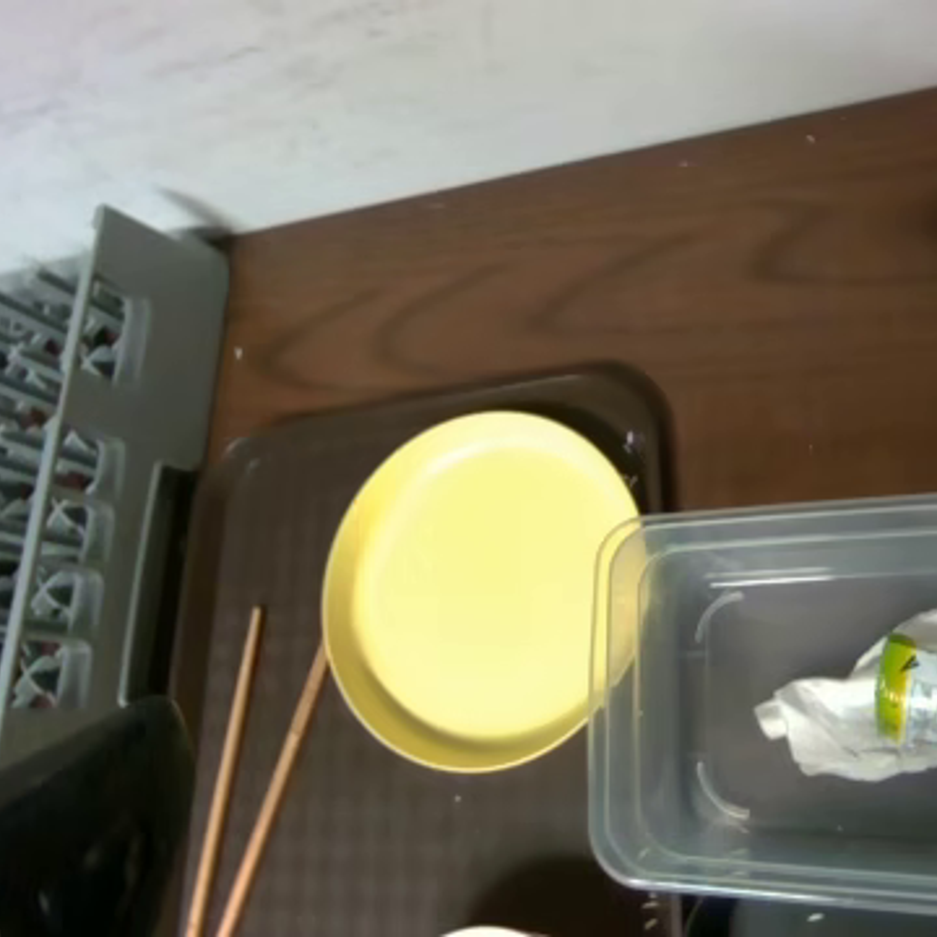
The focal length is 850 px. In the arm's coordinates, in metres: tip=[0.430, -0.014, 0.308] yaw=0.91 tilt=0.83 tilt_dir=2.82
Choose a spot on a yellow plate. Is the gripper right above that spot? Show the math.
Yellow plate: pixel (485, 516)
Spot straight below the gripper: (840, 767)
Error right in the picture: about -0.178 m
Error up in the picture: about 0.130 m
Picture right, in the arm's axes = (cos(yaw), sin(yaw)) = (cos(0.91), sin(0.91)) = (0.614, 0.790)
Picture up, in the arm's axes = (-sin(yaw), cos(yaw)) = (-0.790, 0.614)
Move = error right * picture right + error up * picture up = -0.178 * (0.614, 0.790) + 0.130 * (-0.790, 0.614) = (-0.212, -0.061) m
Target = tip + move = (0.430, -0.014) + (-0.212, -0.061) = (0.218, -0.075) m
Length of the move = sqrt((-0.212)^2 + (-0.061)^2) = 0.221 m
Lined up (within 0.02 m)? 0.221 >= 0.02, so no
